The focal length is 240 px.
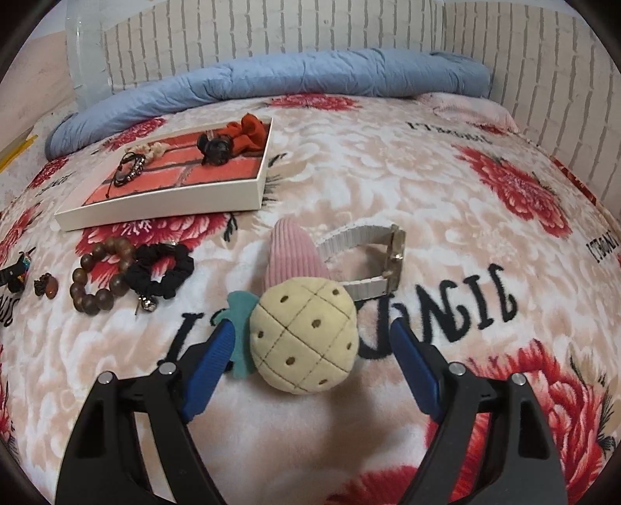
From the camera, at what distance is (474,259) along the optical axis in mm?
185

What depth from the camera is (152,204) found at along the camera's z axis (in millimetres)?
211

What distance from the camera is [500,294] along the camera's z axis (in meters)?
0.16

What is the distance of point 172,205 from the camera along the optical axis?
0.712 feet

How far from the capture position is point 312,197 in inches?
9.73

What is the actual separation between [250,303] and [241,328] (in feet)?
0.05

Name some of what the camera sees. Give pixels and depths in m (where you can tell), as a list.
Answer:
- wooden bead bracelet (97,275)
- white-strap watch (396,248): 0.147 m
- cream pineapple plush clip (307,337): 0.105 m
- black scrunchie (163,272)

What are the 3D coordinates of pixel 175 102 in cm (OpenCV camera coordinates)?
(-47.2, -53.0, 60.6)

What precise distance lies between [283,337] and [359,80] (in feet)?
2.72

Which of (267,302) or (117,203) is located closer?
(267,302)

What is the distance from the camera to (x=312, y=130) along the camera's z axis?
0.37 m

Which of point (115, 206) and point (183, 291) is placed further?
point (115, 206)

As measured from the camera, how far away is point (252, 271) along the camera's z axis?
0.607 ft

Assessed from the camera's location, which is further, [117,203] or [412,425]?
[117,203]

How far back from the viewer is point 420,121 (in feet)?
1.63

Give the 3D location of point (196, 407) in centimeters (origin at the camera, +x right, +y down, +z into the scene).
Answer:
(-4.0, 5.3, 6.4)

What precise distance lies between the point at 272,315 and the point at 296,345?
19 millimetres

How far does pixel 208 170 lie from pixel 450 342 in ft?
1.10
